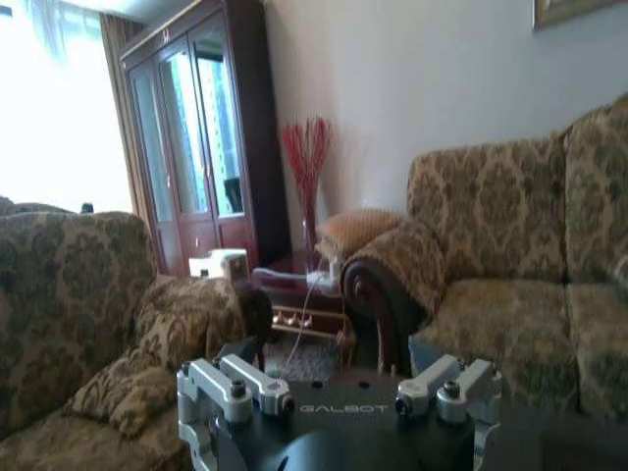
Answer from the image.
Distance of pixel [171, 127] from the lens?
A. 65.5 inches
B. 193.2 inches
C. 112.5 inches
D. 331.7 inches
C.
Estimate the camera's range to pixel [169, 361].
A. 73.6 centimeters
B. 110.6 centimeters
B.
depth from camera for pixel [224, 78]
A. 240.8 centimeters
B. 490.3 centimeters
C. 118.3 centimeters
A.
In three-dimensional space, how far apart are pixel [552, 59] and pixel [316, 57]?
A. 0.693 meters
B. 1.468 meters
B.
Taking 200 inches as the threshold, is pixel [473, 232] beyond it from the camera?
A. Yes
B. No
B.
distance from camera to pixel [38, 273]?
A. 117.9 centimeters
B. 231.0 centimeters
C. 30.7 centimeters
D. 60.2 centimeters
A.
